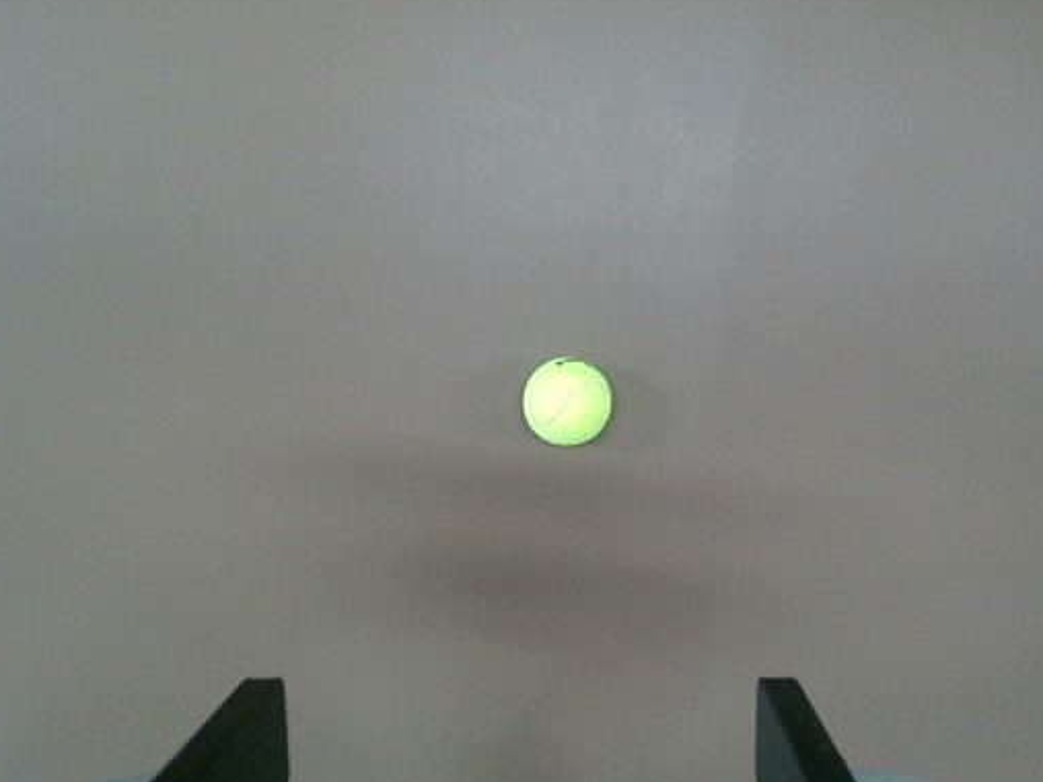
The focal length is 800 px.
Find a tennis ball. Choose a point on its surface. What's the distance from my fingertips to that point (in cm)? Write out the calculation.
Where the fingertips would meet: at (524, 691), depth ≈ 16.4 cm
Tennis ball: at (564, 400), depth ≈ 58.7 cm
Forward = object depth - fingertip depth = 58.7 - 16.4 = 42.3 cm
Right of the fingertips ≈ 0.3 cm
Down from the fingertips ≈ -5.5 cm
Total distance = √(forward² + right² + down²) = √(42.3² + 0.3² + (-5.5)²) = 42.7 cm
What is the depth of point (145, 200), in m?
0.616
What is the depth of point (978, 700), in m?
0.652
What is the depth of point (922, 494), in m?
0.629
